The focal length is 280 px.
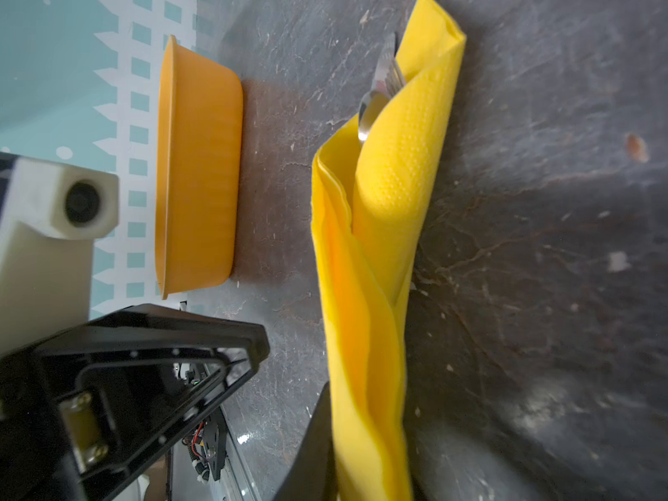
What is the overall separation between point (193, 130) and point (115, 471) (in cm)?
23.6

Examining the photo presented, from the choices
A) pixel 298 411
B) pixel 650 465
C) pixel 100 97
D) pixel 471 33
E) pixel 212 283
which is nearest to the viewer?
pixel 650 465

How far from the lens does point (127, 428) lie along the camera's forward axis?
12.9 cm

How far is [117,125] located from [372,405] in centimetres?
70.5

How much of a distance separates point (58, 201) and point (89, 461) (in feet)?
0.329

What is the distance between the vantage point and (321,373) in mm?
173

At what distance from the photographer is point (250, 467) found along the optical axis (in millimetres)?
276

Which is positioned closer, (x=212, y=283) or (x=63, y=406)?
(x=63, y=406)

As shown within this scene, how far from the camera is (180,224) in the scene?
10.63 inches

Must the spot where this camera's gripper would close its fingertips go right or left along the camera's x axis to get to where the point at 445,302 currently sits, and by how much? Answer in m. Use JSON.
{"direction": "right", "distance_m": 0.037}

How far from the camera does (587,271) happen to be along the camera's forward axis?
0.224ft

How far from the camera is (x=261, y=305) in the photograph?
25.4 cm

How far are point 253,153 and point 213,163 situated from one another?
41 millimetres

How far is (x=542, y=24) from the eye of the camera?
75mm

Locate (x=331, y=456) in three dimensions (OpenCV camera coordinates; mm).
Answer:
(0, 47, 70)

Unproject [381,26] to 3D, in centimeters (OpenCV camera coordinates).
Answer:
(2.3, -9.9, 12.8)

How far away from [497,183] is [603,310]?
0.138 feet

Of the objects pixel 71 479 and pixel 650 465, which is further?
pixel 71 479

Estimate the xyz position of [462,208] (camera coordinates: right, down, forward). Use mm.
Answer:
(45, -14, 96)

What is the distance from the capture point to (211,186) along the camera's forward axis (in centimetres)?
28.3

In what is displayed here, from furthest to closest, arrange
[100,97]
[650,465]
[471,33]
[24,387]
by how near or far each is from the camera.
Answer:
[100,97]
[24,387]
[471,33]
[650,465]

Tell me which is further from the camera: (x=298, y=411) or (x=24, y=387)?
(x=298, y=411)

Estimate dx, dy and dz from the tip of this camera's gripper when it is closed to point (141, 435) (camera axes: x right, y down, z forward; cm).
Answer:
(-8.8, 2.8, 3.5)

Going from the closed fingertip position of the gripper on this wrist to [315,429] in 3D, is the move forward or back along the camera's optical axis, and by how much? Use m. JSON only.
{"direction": "back", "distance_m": 0.022}

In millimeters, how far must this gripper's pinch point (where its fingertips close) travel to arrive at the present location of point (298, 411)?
119

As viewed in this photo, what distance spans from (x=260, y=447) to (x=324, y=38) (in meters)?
0.301

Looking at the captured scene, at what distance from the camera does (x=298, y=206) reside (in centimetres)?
19.7
